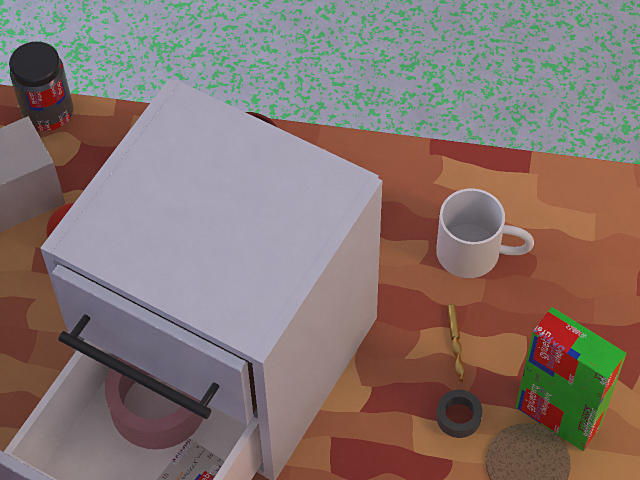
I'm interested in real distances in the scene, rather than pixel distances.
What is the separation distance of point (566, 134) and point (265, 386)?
1613 millimetres

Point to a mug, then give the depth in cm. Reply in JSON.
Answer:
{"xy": [475, 233], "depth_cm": 187.2}

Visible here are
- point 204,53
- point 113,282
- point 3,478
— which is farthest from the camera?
point 204,53

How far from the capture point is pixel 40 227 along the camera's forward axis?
188.7 cm

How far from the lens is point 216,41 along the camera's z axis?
3.125 metres

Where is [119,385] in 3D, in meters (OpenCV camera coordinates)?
(-0.215, 0.156, 1.719)

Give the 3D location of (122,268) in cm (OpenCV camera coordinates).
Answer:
(-18.8, 2.7, 152.3)

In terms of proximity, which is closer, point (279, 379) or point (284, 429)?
point (279, 379)

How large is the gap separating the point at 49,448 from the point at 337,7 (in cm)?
163.8

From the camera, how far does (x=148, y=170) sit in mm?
1578

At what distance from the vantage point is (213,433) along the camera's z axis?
1.737 metres

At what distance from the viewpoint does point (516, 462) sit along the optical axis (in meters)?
1.727

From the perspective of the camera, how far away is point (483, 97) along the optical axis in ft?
10.009

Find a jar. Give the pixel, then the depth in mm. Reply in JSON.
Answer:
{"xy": [41, 85], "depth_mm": 1874}

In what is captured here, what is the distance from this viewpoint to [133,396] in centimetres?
176.0

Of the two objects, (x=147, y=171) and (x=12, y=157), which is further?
(x=12, y=157)

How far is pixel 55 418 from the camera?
1.687m

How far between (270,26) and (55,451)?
1.566 metres

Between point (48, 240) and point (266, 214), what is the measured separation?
8.30 inches
